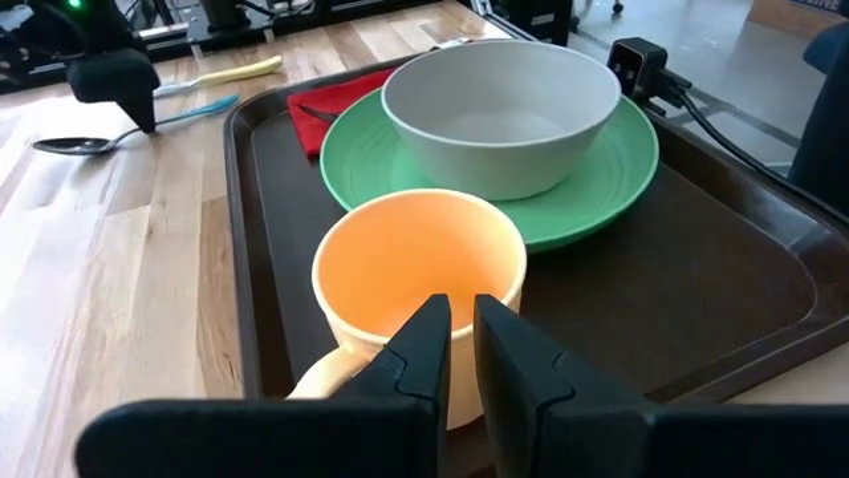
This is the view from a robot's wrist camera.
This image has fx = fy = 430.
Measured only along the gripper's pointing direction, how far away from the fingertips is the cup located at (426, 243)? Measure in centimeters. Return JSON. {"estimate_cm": 10.8}
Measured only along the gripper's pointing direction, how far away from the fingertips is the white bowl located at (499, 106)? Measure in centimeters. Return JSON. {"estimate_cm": 32.1}
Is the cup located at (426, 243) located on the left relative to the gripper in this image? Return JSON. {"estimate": true}
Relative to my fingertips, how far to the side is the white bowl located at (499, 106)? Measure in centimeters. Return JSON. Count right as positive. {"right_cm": 5.6}
